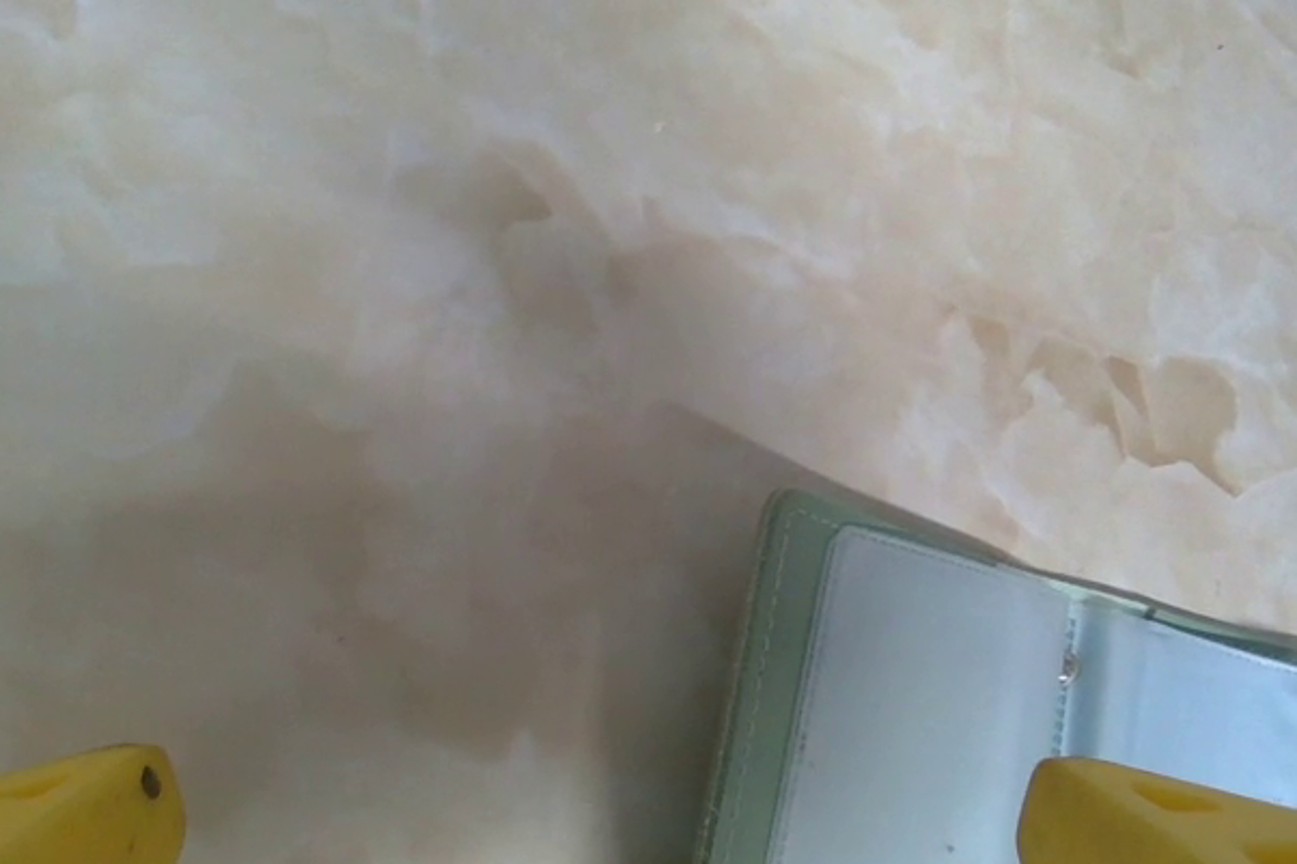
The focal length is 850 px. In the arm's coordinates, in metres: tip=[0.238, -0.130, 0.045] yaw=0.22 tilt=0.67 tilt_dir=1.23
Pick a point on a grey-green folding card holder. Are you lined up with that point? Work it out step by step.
Grey-green folding card holder: at (916, 666)
Spot straight below the gripper: (509, 737)
Offset right in the image ~ 0.067 m
Offset up in the image ~ 0.008 m
Image right, in the arm's axes = (cos(yaw), sin(yaw)) = (cos(0.22), sin(0.22)) = (0.976, 0.218)
Image up, in the arm's axes = (-sin(yaw), cos(yaw)) = (-0.218, 0.976)
Move = offset right * image right + offset up * image up = 0.067 * (0.976, 0.218) + 0.008 * (-0.218, 0.976) = (0.064, 0.022) m
Target = tip + move = (0.238, -0.130) + (0.064, 0.022) = (0.302, -0.108) m
Length of the move = sqrt(0.064**2 + 0.022**2) = 0.068 m
Lined up (within 0.02 m)? 0.068 >= 0.02, so no
